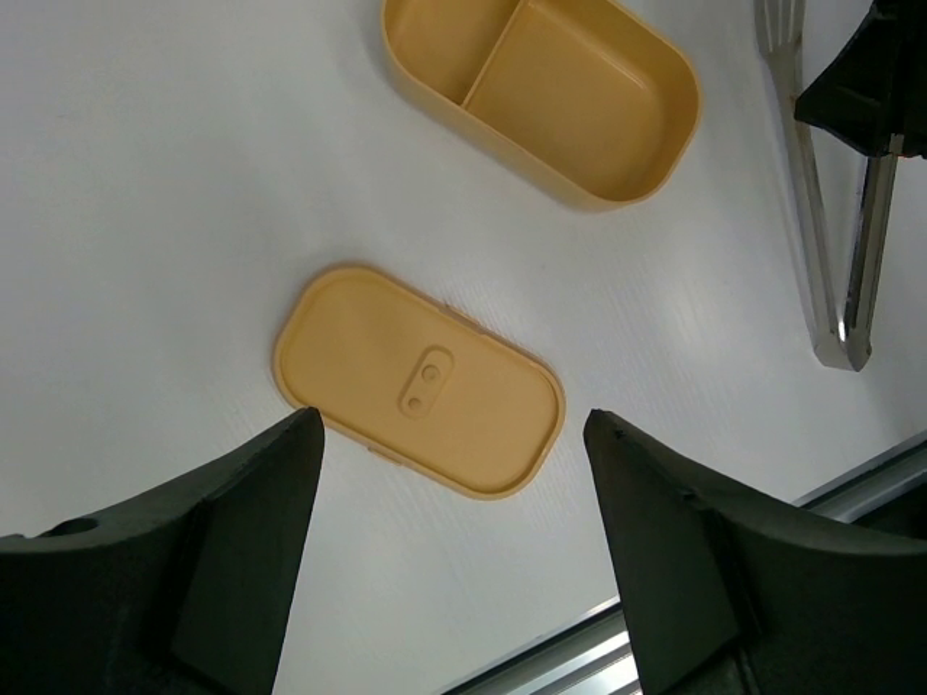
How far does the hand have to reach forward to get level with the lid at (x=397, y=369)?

5.4 in

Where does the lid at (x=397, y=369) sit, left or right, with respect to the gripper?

left

